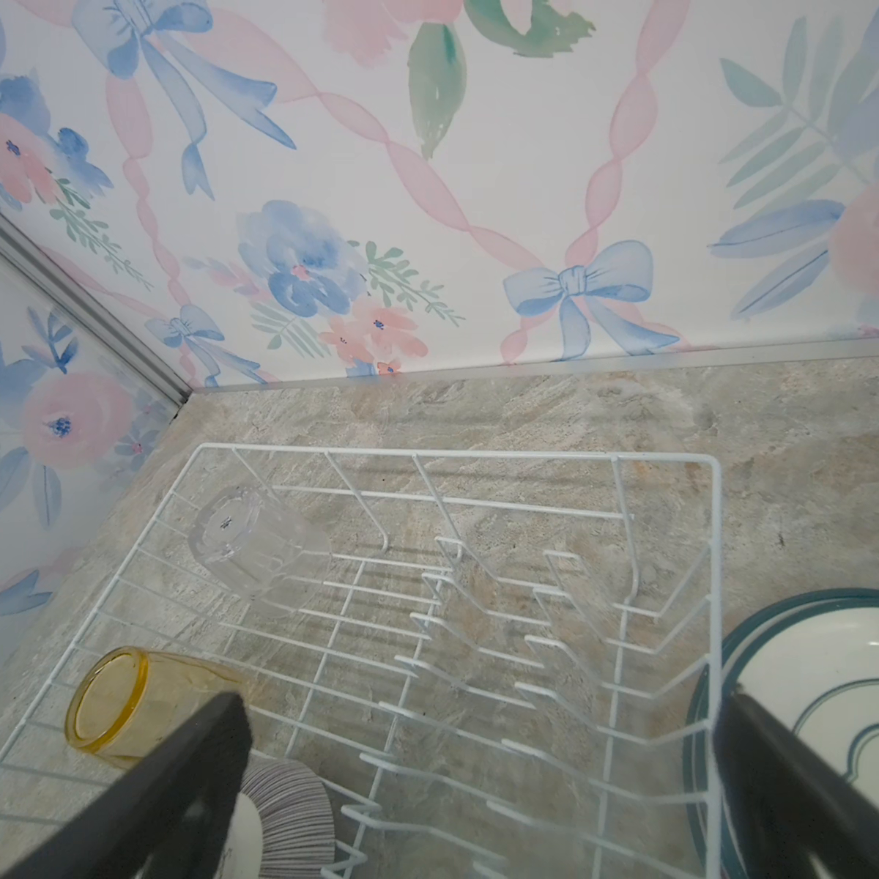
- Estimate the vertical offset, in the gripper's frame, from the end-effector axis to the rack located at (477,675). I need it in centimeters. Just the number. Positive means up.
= -22.4
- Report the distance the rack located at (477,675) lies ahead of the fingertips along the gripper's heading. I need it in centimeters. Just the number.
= 19.2
